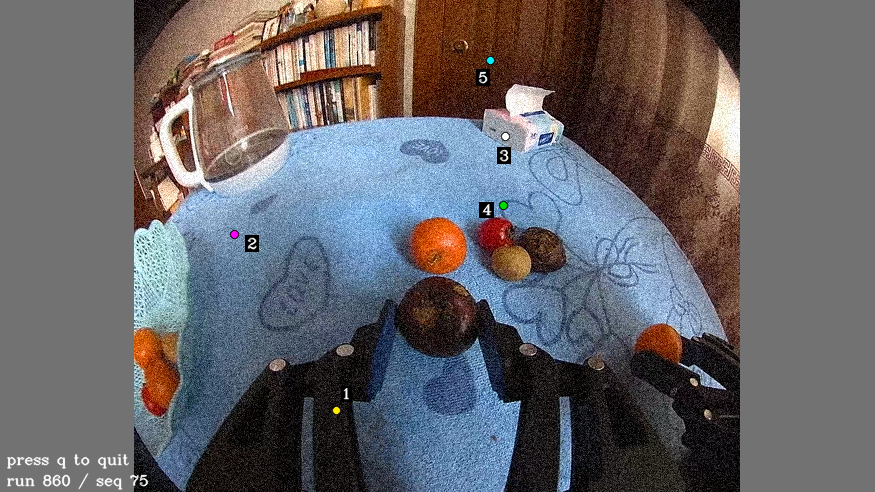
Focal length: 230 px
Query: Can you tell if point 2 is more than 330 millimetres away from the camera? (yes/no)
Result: no
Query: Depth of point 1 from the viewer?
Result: 49 millimetres
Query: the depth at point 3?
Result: 328 millimetres
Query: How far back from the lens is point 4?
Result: 221 millimetres
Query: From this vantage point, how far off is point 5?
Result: 762 millimetres
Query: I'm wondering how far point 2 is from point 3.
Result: 386 millimetres
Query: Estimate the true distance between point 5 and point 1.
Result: 1162 millimetres
